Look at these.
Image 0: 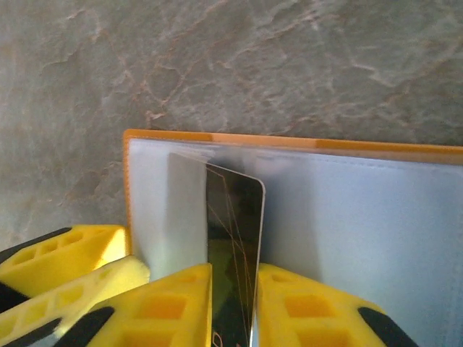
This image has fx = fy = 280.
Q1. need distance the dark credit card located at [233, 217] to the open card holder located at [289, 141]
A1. 3.1 cm

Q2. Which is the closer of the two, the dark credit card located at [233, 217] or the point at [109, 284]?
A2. The dark credit card located at [233, 217]

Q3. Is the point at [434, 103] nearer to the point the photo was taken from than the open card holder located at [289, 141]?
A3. Yes

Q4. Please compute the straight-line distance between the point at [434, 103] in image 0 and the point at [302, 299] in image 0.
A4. 5.7 cm

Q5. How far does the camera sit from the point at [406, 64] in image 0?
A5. 6.9 cm

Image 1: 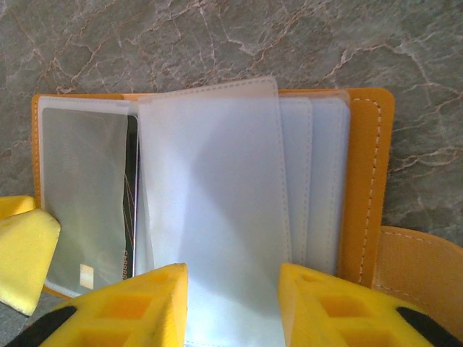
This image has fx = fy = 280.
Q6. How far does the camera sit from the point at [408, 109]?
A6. 8.1 cm

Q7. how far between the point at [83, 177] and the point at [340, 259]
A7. 10.8 cm

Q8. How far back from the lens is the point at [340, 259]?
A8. 8.9 cm

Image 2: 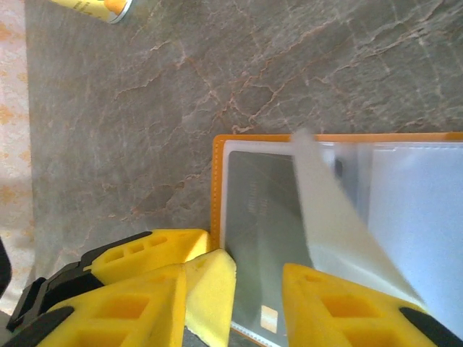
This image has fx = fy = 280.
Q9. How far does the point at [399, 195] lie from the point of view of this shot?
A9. 9.0 cm

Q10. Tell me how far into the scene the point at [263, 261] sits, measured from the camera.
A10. 12.8 cm

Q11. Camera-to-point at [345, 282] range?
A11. 7.6 cm

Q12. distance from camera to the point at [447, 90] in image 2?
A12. 8.9 cm

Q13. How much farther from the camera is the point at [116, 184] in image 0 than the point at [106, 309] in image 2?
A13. 9.8 cm

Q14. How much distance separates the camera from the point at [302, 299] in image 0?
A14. 7.1 cm

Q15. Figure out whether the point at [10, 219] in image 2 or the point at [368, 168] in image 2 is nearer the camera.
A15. The point at [368, 168] in image 2

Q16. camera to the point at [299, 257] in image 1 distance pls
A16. 9.1 cm

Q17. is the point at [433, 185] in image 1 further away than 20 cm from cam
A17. No

